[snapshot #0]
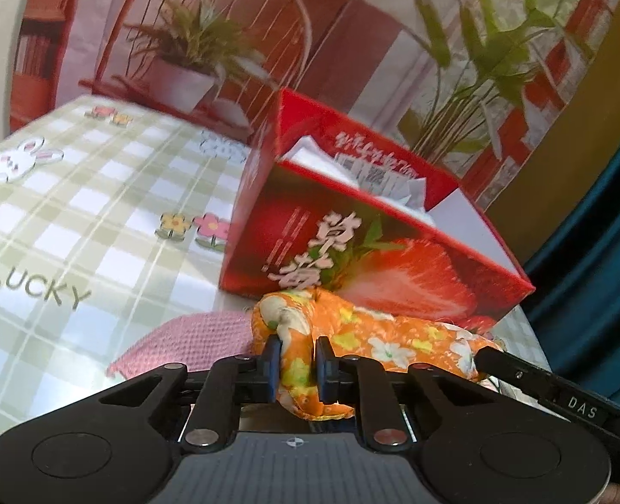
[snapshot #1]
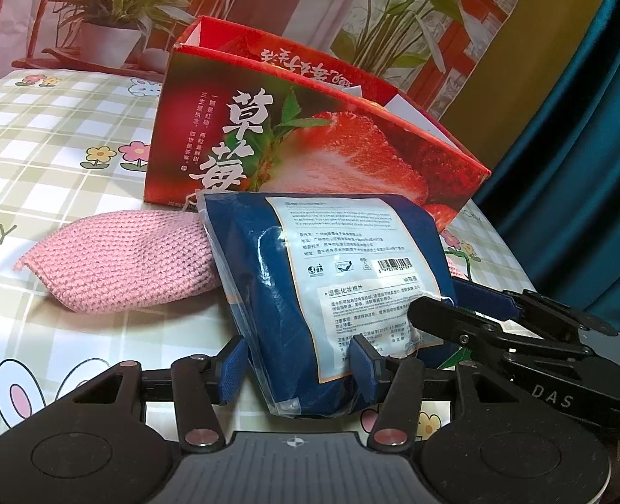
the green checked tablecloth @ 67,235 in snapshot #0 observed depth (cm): 21.4
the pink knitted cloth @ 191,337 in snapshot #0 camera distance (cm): 18.2
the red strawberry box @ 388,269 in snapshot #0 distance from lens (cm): 25.1
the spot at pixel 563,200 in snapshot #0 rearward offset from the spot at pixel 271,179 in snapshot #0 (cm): 44.5
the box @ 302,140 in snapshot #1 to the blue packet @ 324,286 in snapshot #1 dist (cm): 11.8
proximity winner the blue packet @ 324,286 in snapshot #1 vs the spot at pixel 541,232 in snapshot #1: blue packet @ 324,286 in snapshot #1
